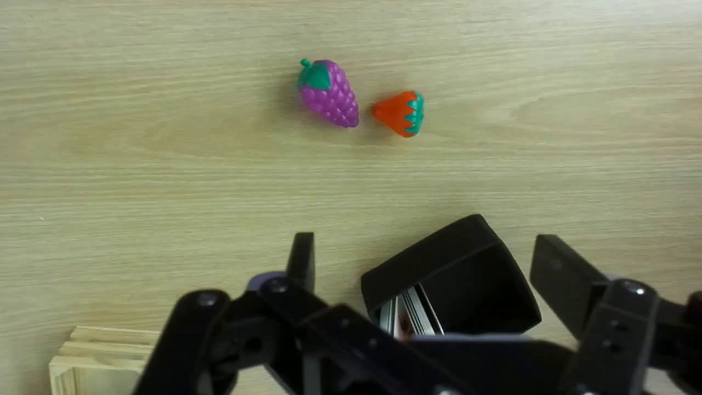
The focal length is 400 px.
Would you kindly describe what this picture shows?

The picture shows a purple toy bunch of grapes and a red-orange toy strawberry on a light wood-grain surface, with a black container, part of a pale wooden crate and a black robot gripper nearer the bottom.

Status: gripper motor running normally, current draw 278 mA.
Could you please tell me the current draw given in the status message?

The current draw is 278 mA.

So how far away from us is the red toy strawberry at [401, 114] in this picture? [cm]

38.6

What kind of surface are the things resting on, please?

They are resting on a light surface with a wood grain.

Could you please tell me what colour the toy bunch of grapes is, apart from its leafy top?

The toy bunch of grapes is purple.

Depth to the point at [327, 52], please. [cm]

39.2

